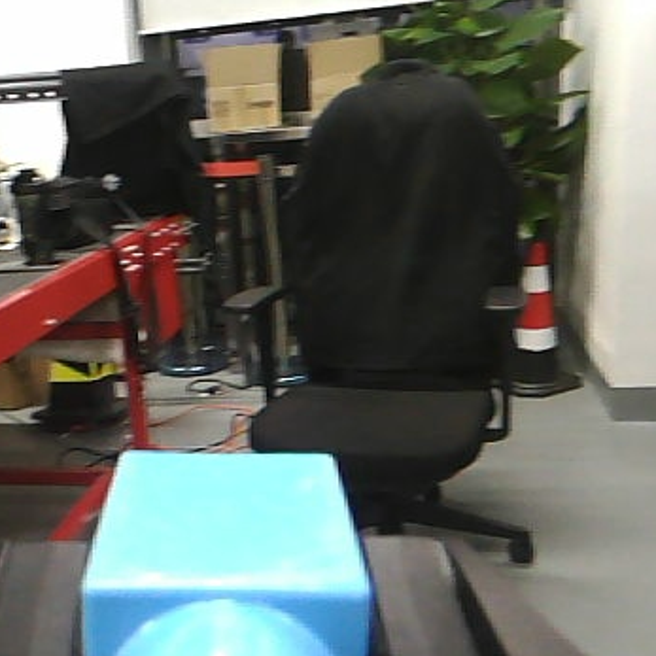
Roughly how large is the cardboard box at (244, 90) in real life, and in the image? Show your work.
Actual size ≈ 28.5 cm
Edges: (241, 45), (247, 130)
Apparent size = √((247 - 241)² + (130 - 45)²) = 85 px
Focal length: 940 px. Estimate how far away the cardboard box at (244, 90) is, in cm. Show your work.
Depth = focal length · actual size / apparent size = 940 · 28.5 / 85 = 315.2 cm
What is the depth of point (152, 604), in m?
0.090
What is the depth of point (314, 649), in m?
0.090
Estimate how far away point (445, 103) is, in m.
2.120
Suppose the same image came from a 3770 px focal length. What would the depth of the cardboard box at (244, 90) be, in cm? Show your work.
Depth = focal length · actual size / apparent size = 3770 · 28.5 / 85 = 1264.1 cm
